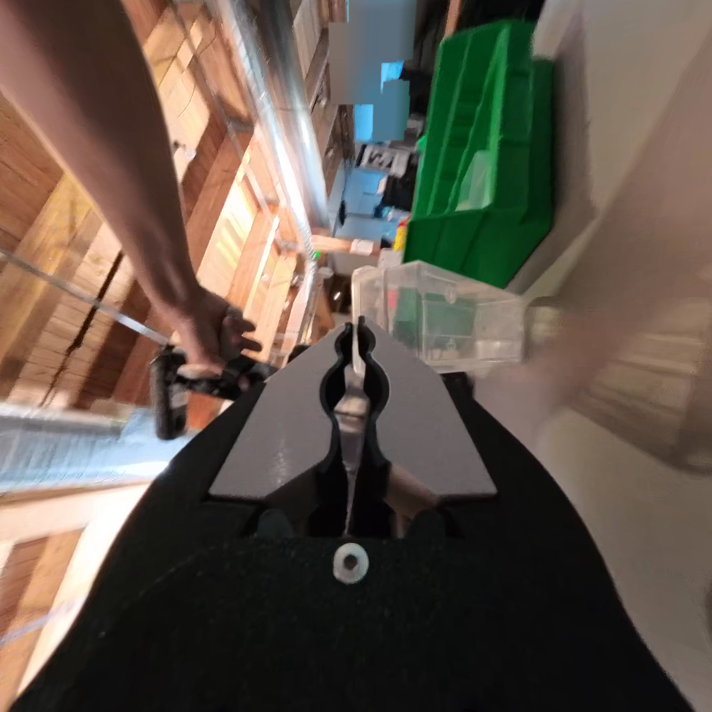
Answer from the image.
depth of the spot at pixel (247, 361) relative to the spot at pixel (609, 581), how much more
Write numbers in words. Answer: thirty-four centimetres
From the camera, how far is the spot at pixel (105, 257)? Write numbers in words. Answer: two hundred seventy-eight centimetres
the spot at pixel (495, 404) or the spot at pixel (685, 503) nearer to camera Answer: the spot at pixel (685, 503)
Find the distance between the spot at pixel (685, 503) and the spot at pixel (105, 257). Write numbers in words. Answer: three hundred seventy-five centimetres
Guess how far the spot at pixel (89, 252) is from the lens. Write numbers in words. Answer: two hundred sixty-two centimetres
How far away from the viewer does the spot at pixel (130, 12) sit? Write numbers in words. Answer: two hundred sixty-two centimetres
